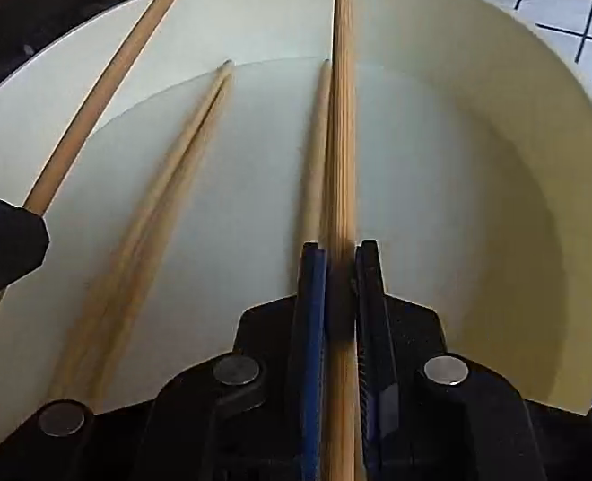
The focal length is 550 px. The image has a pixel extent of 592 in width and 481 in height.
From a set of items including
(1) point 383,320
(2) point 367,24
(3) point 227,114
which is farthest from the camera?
(3) point 227,114

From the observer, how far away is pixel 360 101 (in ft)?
0.85

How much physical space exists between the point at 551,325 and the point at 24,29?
330 mm

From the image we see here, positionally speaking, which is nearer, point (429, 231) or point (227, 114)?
point (429, 231)

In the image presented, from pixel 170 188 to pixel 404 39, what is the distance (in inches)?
5.15

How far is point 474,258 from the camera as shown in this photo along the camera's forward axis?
0.661ft

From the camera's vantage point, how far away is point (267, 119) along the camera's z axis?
26.8 centimetres

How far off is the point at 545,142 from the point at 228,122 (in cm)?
15.4

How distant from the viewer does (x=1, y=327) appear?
23.3 cm

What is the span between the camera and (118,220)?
0.25 m

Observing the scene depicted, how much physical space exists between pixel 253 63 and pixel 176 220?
10.6 centimetres

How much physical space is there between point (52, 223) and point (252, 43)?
0.471 ft

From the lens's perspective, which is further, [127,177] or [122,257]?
[127,177]

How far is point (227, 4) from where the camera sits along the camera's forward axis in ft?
0.88

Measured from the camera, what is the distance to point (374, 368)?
8.4 cm

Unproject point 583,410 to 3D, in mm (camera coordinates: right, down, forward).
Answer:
(66, 43, 113)

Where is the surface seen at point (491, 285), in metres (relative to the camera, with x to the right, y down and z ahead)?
(0.071, 0.018, 0.194)

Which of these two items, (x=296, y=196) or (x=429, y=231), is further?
(x=296, y=196)

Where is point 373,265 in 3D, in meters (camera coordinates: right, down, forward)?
(0.016, 0.005, 0.112)

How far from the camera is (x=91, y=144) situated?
0.952 feet

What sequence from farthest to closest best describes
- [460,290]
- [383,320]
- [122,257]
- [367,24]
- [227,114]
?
[227,114] > [367,24] > [122,257] > [460,290] > [383,320]

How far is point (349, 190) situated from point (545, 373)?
0.10m

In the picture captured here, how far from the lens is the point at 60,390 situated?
0.672 ft
